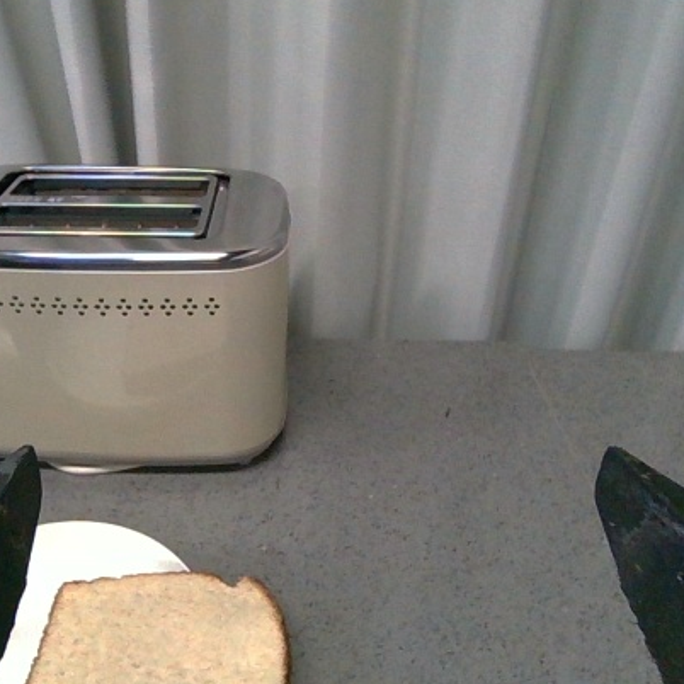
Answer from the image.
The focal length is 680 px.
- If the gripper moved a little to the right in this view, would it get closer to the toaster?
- No.
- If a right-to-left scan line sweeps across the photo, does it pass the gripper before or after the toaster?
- Before.
